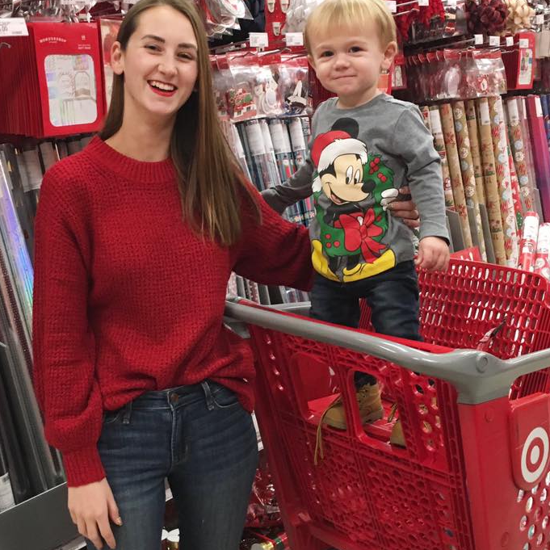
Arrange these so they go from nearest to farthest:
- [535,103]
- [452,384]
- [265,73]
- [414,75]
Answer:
1. [452,384]
2. [265,73]
3. [414,75]
4. [535,103]

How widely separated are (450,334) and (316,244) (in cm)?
42

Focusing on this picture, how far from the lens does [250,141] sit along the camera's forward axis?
7.71 ft

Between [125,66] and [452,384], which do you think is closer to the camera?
[452,384]

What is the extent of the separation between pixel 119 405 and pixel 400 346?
49 cm

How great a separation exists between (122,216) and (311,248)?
0.53m

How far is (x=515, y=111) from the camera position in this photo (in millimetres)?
3757

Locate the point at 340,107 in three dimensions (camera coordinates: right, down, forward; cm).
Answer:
(14, -37, 170)

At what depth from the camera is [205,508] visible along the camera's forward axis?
1.43 meters

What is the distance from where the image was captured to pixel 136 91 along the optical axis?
133 centimetres

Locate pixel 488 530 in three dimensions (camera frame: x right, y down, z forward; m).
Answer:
(0.32, 0.39, 1.19)

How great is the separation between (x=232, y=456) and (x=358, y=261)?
0.48 metres

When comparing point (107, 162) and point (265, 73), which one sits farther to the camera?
point (265, 73)

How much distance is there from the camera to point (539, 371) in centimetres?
164

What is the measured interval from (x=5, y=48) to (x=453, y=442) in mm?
1289

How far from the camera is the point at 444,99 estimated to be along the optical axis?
342 cm

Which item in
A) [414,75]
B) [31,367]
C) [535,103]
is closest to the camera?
[31,367]

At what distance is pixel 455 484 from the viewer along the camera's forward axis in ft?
3.99

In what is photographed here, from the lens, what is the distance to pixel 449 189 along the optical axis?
3292mm

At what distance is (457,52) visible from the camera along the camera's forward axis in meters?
3.23

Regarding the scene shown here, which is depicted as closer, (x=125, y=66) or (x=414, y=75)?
(x=125, y=66)

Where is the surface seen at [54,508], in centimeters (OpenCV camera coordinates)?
(-43, 46, 151)

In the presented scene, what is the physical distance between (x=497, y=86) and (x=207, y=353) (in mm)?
2484
